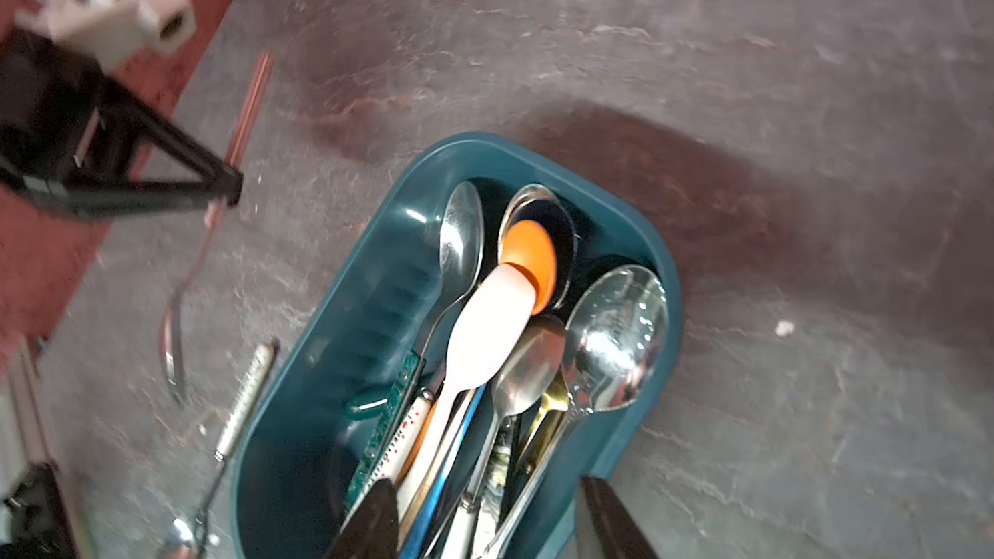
Compared with the fingertips, the orange spoon sits off to the side by 2 centimeters right.
Along the tool axis, the orange spoon sits beyond the tool tip by 14 centimeters.
